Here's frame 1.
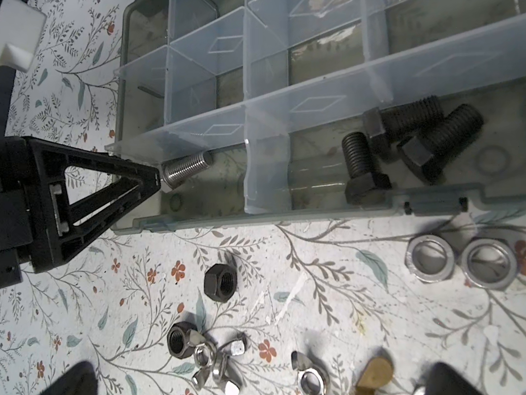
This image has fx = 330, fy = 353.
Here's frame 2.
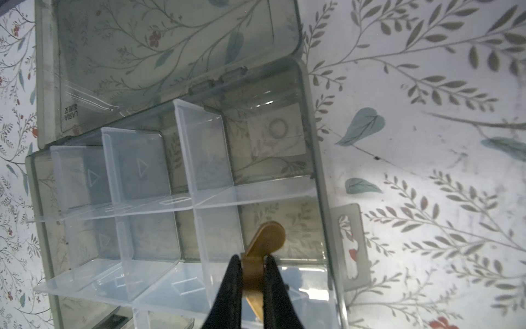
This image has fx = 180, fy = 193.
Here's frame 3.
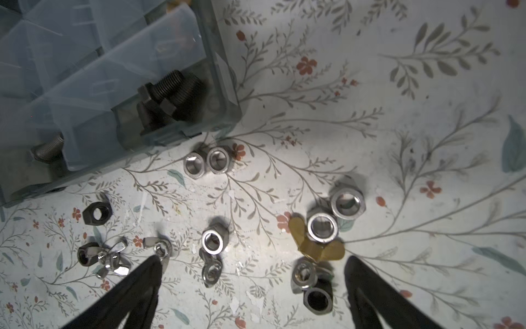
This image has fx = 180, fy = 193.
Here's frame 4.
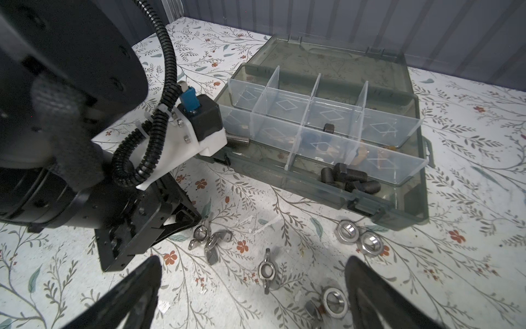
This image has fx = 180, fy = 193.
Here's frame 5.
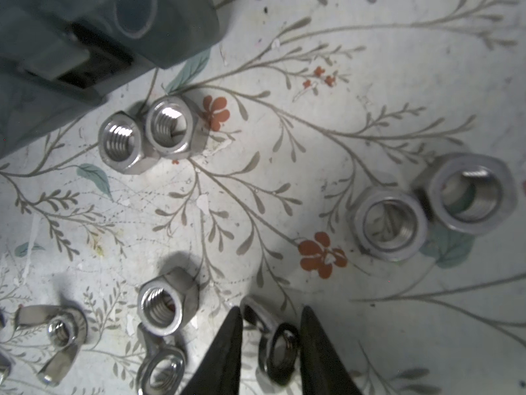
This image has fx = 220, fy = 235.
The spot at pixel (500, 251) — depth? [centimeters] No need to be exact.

8 cm

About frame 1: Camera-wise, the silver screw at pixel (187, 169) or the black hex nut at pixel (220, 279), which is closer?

the black hex nut

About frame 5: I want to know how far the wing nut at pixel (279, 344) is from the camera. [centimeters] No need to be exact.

9 cm

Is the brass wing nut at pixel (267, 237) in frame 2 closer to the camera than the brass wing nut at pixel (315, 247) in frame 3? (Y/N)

Y

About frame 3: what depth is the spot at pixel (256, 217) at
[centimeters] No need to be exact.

18 cm

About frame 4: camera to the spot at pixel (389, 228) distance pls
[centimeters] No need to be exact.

22 cm

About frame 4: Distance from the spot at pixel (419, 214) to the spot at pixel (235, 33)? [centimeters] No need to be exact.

58 cm

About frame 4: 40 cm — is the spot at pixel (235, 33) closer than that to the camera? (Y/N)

N

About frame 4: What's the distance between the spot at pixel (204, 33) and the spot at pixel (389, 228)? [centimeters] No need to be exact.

62 cm

